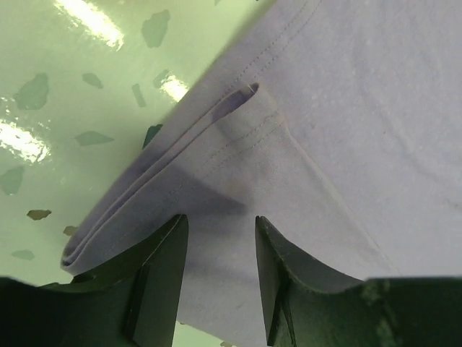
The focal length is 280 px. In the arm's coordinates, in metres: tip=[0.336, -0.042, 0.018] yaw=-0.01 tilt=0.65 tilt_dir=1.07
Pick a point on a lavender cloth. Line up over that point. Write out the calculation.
Lavender cloth: at (362, 76)
Going straight down, the gripper lands at: (215, 215)
Gap right in the picture ≈ 0.090 m
Gap up in the picture ≈ 0.076 m
Picture right, in the arm's axes = (cos(yaw), sin(yaw)) = (cos(-0.01), sin(-0.01)) = (1.000, -0.010)
Picture up, in the arm's axes = (-sin(yaw), cos(yaw)) = (0.010, 1.000)
Move = gap right * picture right + gap up * picture up = 0.090 * (1.000, -0.010) + 0.076 * (0.010, 1.000) = (0.091, 0.075) m
Target = tip + move = (0.336, -0.042) + (0.091, 0.075) = (0.427, 0.033) m
Distance to move = sqrt(0.091^2 + 0.075^2) = 0.118 m
Lined up to begin with (within 0.02 m)? 0.118 >= 0.02, so no
